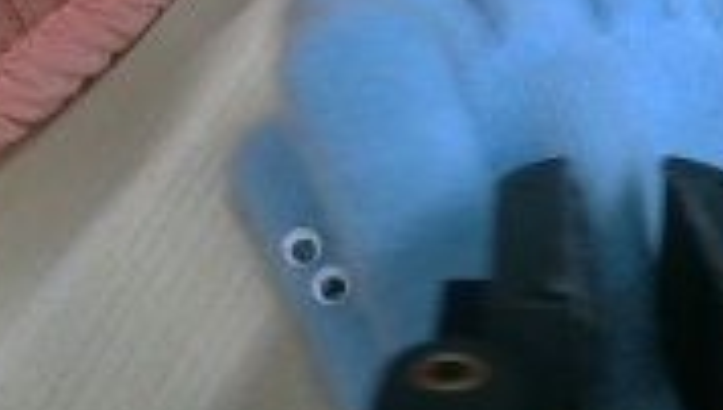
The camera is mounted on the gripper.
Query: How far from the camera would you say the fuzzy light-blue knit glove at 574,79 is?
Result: 12.1 cm.
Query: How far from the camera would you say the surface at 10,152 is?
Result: 13.9 cm.
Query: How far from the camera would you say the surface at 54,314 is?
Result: 13.2 cm.
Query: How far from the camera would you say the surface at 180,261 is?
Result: 13.5 cm.
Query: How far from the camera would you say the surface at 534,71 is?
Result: 12.3 cm.
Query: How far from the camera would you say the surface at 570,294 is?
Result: 7.8 cm.
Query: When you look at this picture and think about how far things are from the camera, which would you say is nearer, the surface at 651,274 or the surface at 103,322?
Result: The surface at 651,274.
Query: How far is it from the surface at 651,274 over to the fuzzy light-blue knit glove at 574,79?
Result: 3.1 cm.
